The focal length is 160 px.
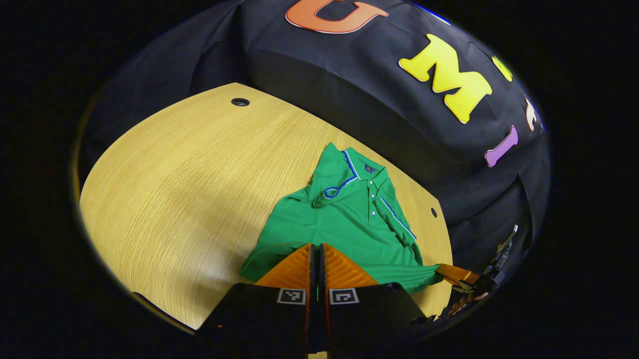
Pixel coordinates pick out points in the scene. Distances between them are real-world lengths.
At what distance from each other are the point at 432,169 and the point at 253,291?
71.2 centimetres

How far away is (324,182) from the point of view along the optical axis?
11.97 inches

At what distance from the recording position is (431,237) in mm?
400

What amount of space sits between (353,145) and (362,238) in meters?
0.341

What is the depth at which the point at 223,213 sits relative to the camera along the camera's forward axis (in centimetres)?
18.4

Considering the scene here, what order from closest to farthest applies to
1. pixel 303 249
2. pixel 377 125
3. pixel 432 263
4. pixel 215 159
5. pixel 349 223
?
pixel 303 249 < pixel 215 159 < pixel 349 223 < pixel 432 263 < pixel 377 125

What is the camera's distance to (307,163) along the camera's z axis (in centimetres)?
32.7

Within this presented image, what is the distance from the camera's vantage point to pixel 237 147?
26.2 cm

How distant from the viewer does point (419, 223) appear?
404 mm

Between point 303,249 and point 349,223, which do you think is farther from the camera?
point 349,223

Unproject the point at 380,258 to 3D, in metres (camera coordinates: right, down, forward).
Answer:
(0.116, 0.160, 0.256)

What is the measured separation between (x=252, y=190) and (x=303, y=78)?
1.383 feet

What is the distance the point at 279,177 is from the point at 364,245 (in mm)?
204

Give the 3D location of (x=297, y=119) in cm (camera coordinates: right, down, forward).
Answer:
(-6.3, -21.1, 43.2)

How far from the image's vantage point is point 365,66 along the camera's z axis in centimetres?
33.0

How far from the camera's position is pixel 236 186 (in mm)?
217

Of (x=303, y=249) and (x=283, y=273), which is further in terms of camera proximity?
(x=303, y=249)

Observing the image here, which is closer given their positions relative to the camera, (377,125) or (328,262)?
(328,262)

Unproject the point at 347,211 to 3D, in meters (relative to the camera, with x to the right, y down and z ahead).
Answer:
(0.051, 0.058, 0.283)

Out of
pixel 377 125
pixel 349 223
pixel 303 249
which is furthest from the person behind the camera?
pixel 377 125

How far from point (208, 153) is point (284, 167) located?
0.145 m

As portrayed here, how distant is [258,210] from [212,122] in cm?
24.3

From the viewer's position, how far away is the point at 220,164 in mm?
224
